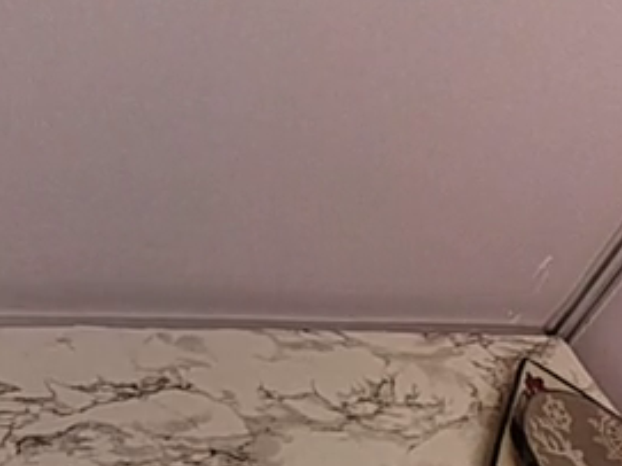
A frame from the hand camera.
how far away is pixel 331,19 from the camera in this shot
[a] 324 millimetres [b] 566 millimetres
[b] 566 millimetres
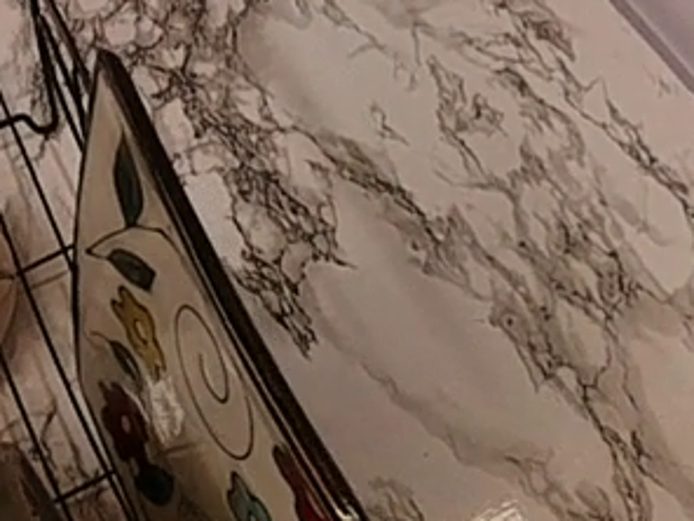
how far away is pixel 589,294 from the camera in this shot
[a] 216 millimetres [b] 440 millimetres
[b] 440 millimetres
